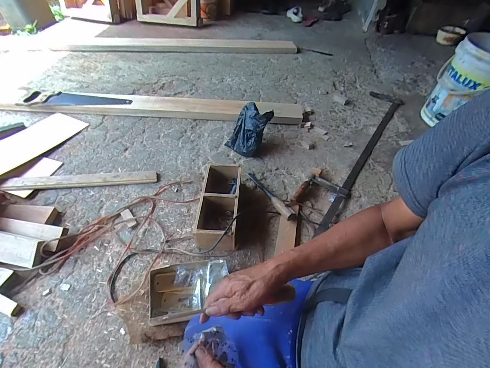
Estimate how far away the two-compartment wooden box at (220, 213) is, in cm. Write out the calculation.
Opposite edges: (223, 165), (216, 249)
True size: about 29.3 cm
Size in the image = sqrt((223 - 216)^2 + (249 - 165)^2) = 84 px
Focal length: about 260 px
Depth = focal length * true size / size in the image = 260 * 29.3 / 84 = 90.7 cm
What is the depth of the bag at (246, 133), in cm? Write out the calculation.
Opposite edges: (255, 103), (232, 150)
True size: about 22.5 cm
Size in the image = sqrt((255 - 232)^2 + (150 - 103)^2) = 52 px
Depth = focal length * true size / size in the image = 260 * 22.5 / 52 = 112.5 cm
